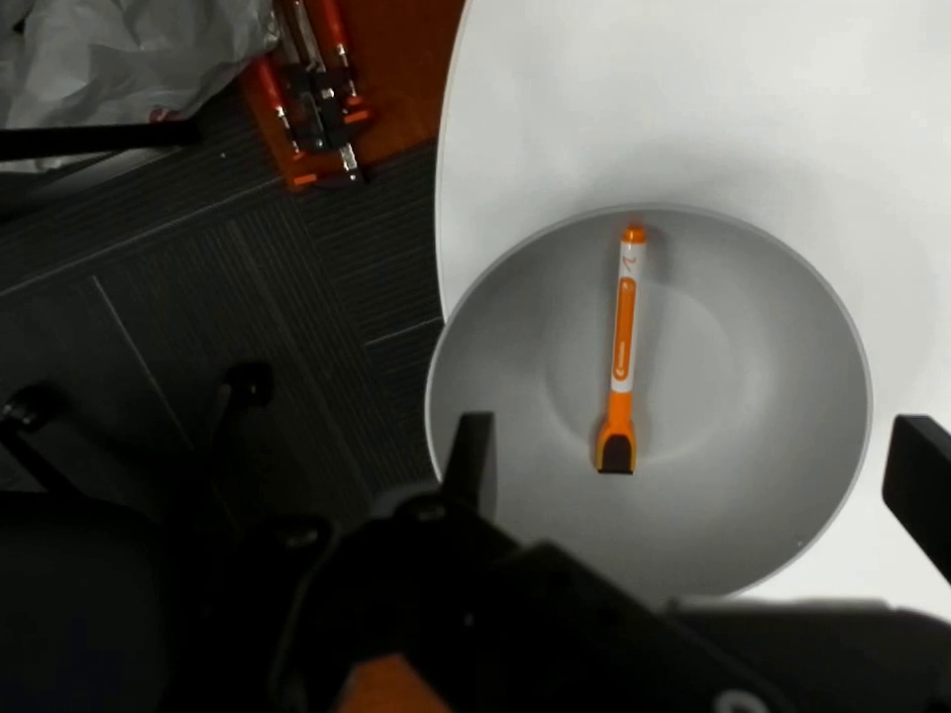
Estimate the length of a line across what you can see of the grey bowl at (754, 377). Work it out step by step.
Actual size ≈ 17.1 cm
Opposite edges: (464, 297), (851, 489)
Size in the image = √((851 - 464)² + (489 - 297)²) = 432 px
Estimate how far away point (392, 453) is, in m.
1.184
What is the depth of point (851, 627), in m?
0.092
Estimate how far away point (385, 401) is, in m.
1.153
